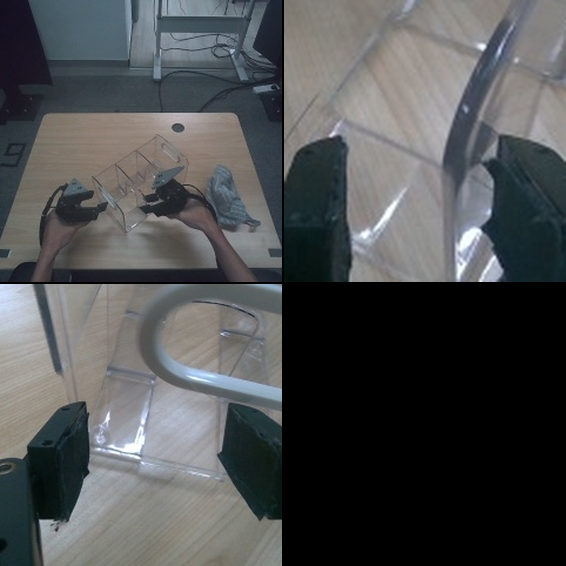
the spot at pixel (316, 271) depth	7 centimeters
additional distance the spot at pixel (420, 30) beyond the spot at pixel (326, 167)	15 centimeters
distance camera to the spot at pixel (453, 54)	23 centimeters
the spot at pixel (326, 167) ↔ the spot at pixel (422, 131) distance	13 centimeters
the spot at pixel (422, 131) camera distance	22 centimeters
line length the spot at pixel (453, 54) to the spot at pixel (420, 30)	2 centimeters
